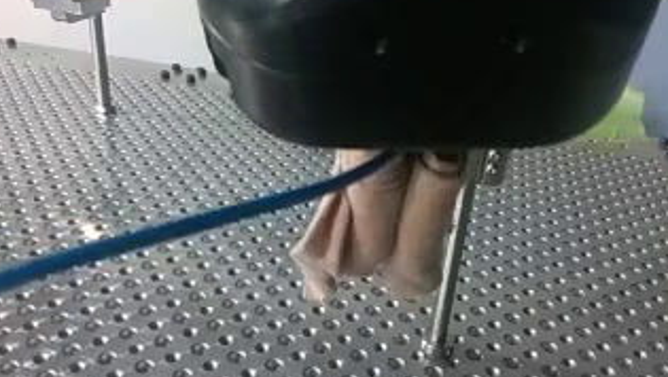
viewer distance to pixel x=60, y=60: 29.3 inches.
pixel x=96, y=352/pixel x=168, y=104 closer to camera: Pixel x=96, y=352.
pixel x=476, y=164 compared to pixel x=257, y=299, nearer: Pixel x=476, y=164.
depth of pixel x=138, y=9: 47.9 inches.
